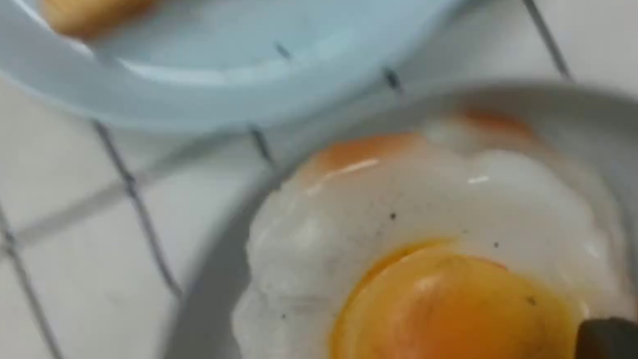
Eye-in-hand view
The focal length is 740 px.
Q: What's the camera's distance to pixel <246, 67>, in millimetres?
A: 208 millimetres.
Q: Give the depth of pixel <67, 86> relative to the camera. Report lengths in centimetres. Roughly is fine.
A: 21 centimetres.
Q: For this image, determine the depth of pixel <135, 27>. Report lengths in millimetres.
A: 212 millimetres.
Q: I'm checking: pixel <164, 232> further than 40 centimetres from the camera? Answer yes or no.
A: No.
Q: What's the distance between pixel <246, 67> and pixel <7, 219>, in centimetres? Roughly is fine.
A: 8 centimetres.
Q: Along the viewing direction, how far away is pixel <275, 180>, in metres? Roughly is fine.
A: 0.19 metres.
